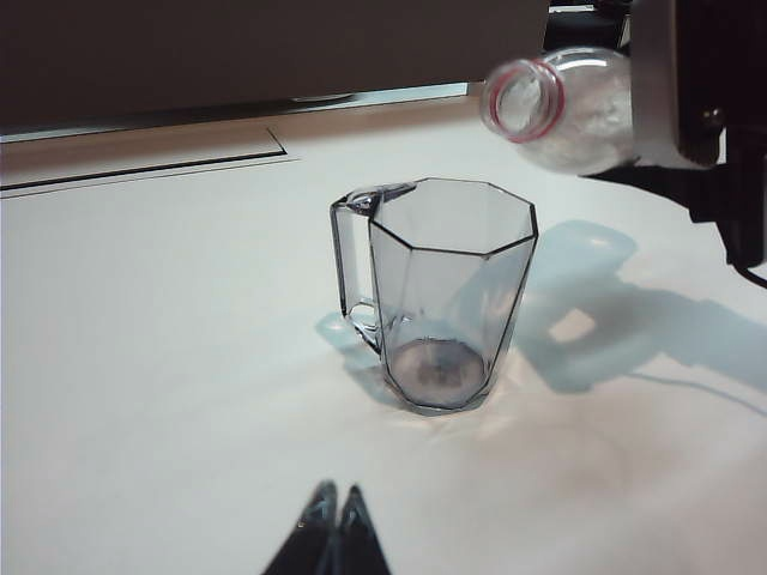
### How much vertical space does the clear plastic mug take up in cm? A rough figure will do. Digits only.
10

